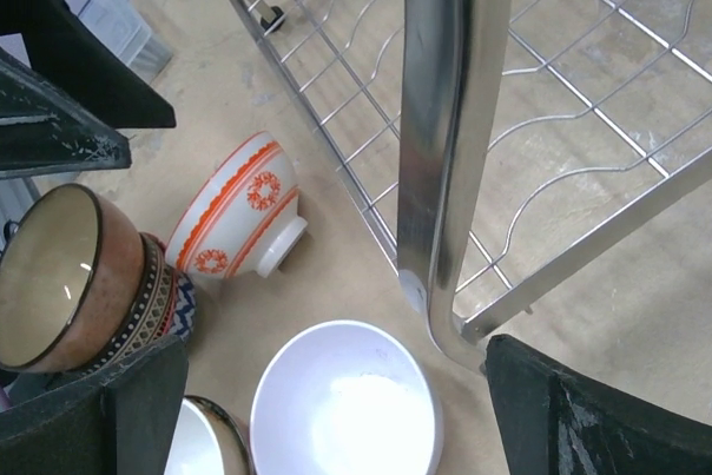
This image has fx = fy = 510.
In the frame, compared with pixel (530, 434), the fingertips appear higher.
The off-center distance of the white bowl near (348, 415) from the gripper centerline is 0.5 cm right.
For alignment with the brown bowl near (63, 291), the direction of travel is left.
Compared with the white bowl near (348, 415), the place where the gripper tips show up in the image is higher.
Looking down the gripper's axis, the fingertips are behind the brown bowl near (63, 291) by 14.9 cm.
